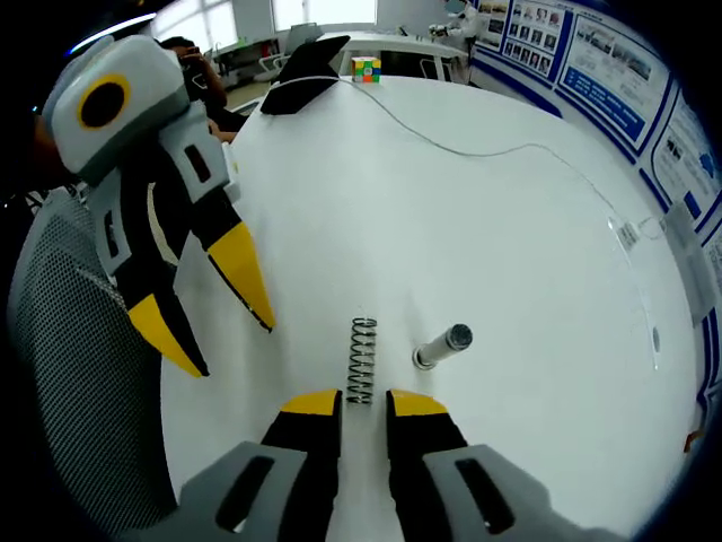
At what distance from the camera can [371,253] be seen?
0.580 ft

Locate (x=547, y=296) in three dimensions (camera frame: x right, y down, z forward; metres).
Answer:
(0.158, 0.015, 0.161)

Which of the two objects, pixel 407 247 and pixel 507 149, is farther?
pixel 507 149

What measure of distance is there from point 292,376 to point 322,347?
0.089ft

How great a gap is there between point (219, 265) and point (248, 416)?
0.10 meters

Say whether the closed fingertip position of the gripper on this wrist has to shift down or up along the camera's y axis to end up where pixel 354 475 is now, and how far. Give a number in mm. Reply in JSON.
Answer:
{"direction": "down", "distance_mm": 56}

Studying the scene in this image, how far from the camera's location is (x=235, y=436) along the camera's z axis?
0.370 ft

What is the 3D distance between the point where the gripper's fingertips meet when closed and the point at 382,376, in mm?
13

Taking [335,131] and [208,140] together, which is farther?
[335,131]

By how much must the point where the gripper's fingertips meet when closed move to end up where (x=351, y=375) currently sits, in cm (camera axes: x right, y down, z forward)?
(-1.2, -0.5, 0.6)

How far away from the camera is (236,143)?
266 millimetres

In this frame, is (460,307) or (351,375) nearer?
(351,375)

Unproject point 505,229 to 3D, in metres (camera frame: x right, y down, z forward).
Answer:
(0.132, -0.046, 0.192)

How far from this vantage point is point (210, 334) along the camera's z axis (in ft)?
0.47

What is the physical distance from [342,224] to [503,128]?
365 mm

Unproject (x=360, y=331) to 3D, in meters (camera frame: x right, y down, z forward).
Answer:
(-0.003, 0.032, 0.142)

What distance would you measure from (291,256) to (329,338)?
2.75 inches

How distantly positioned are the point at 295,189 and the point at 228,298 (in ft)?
0.39

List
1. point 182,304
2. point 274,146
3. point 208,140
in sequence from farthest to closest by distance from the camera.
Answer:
1. point 274,146
2. point 182,304
3. point 208,140

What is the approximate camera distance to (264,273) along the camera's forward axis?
0.551ft

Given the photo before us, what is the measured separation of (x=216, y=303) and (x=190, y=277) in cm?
4.4

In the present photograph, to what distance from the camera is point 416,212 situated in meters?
0.20

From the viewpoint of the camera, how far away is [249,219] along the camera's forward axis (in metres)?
0.19

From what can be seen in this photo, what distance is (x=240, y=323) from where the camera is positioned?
0.491ft

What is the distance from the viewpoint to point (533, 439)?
0.11 m

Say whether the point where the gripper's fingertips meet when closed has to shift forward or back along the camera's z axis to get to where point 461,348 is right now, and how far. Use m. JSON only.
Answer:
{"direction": "back", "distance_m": 0.036}

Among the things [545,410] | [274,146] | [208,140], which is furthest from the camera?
[274,146]
